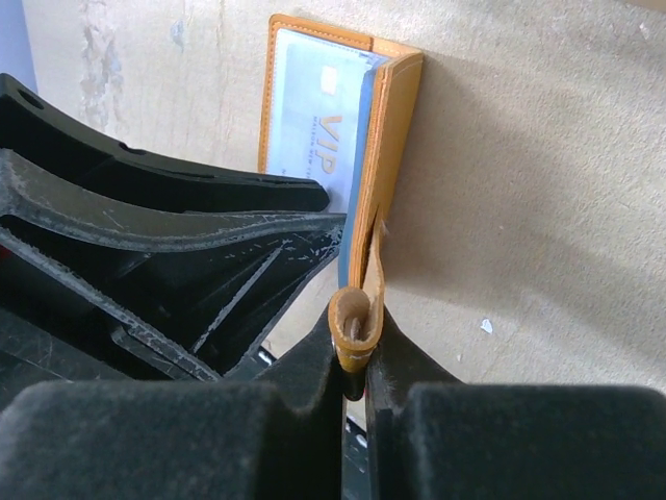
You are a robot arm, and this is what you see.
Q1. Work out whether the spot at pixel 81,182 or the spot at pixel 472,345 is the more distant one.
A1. The spot at pixel 472,345

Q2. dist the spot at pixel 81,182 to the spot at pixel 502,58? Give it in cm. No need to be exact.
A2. Approximately 14 cm

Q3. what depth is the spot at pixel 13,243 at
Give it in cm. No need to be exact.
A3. Approximately 11 cm

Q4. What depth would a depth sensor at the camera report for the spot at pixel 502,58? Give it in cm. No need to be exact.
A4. Approximately 14 cm

